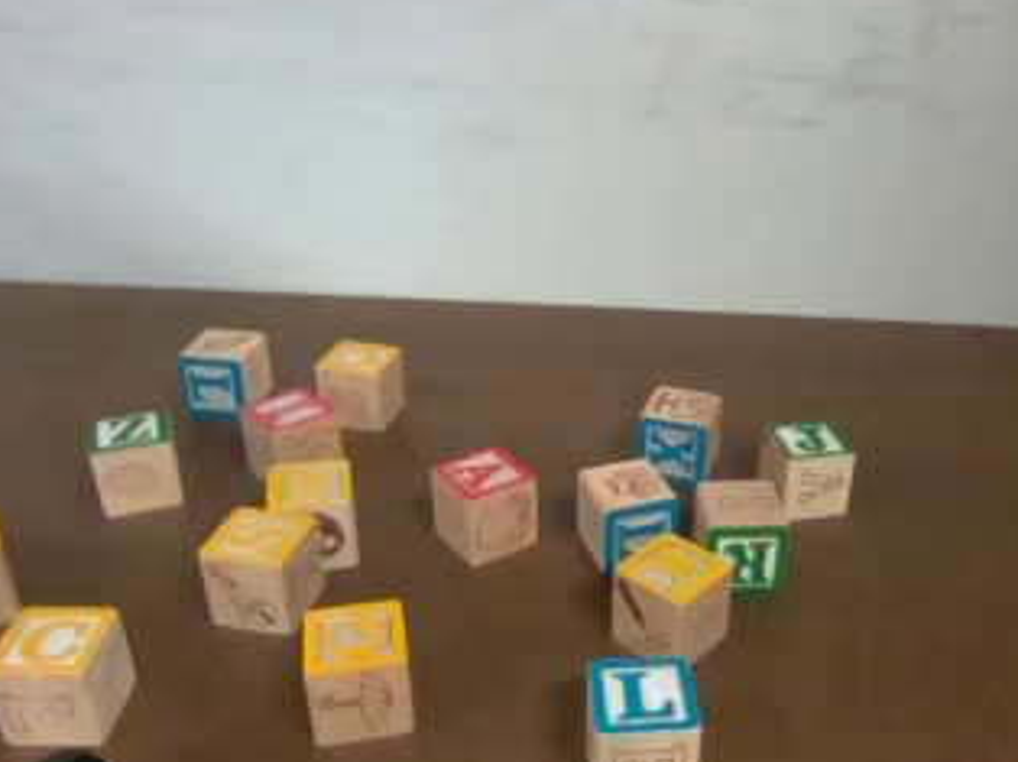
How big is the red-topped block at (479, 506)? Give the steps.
Physical size ≈ 4.1 cm
Endpoints: (436, 521), (535, 489)
Size in the image = √((535 - 436)² + (521 - 489)²) = 104 px
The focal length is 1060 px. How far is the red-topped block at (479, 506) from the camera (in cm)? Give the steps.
Depth = focal length × physical size / size in the image = 1060 × 4.1 / 104 = 41.8 cm
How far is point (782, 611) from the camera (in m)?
0.39
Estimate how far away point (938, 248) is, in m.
0.62
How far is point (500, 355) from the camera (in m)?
0.58
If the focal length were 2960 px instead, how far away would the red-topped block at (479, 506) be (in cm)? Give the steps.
Depth = focal length × physical size / size in the image = 2960 × 4.1 / 104 = 116.7 cm
